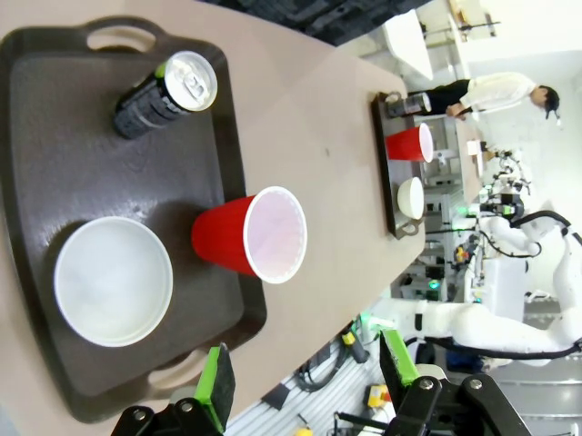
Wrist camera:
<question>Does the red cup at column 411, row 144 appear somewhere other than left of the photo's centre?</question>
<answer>yes</answer>
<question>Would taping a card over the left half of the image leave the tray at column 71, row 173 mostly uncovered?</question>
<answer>no</answer>
